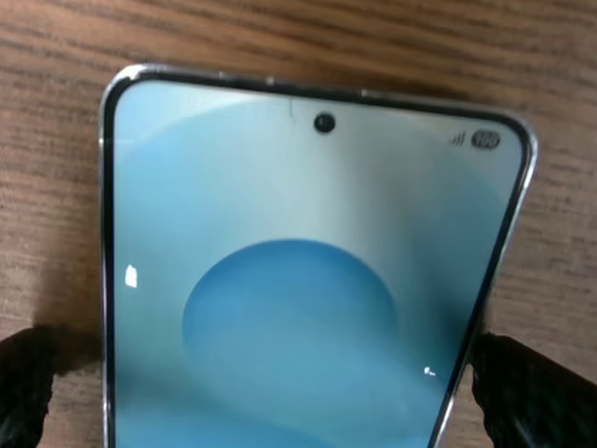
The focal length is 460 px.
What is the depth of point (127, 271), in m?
0.086
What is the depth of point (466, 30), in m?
0.077
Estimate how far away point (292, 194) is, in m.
0.081
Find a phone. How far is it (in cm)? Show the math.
Position in the image: (309, 204)
Opposite edges: (103, 256), (500, 256)
Span in the image = 500 − 103 = 397 px
True span ≈ 7.4 cm
Depth = focal length × true span ÷ span in the image = 460 × 7.4 ÷ 397 = 8.6 cm
